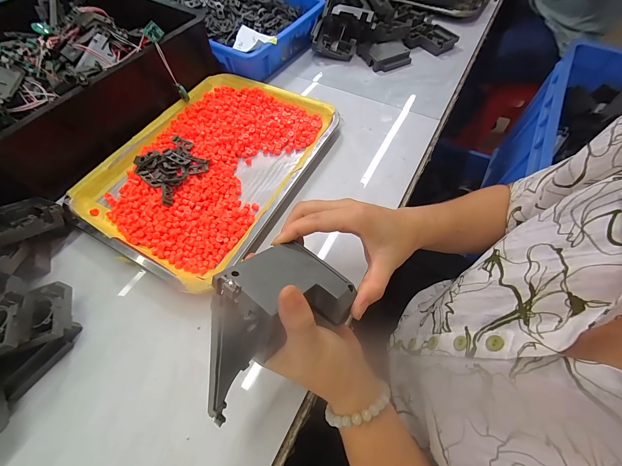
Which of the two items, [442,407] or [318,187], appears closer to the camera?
[442,407]

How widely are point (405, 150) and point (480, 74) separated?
84.2 centimetres

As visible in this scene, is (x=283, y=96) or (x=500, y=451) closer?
(x=500, y=451)

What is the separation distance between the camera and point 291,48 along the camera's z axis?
54.2 centimetres

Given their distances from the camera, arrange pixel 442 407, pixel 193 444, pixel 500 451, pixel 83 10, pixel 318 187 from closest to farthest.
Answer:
pixel 500 451, pixel 442 407, pixel 193 444, pixel 318 187, pixel 83 10

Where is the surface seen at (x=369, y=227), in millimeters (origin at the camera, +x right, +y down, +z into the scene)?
(48, -4, 226)

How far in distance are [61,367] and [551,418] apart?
16.32 inches

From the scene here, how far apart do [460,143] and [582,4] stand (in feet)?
2.18

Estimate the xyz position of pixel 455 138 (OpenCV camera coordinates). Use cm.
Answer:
(73.9, -48.8, 141.9)

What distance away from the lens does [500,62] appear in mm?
921

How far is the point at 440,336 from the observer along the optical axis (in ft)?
0.84

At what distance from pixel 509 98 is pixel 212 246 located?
4.577ft

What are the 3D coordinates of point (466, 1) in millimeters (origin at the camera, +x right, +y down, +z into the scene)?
(342, -510, 609)

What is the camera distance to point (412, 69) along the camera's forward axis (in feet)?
1.75

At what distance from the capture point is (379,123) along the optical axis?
18.00 inches

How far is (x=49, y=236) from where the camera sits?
0.35 meters

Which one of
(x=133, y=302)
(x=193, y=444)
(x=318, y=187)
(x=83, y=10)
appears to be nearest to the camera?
(x=193, y=444)

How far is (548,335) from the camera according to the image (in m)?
0.18

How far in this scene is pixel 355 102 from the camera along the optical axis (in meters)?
0.49

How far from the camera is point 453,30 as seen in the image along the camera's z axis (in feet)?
1.89

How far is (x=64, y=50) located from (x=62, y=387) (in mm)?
485

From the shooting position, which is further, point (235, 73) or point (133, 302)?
point (235, 73)

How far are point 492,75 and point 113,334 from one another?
1.30 metres
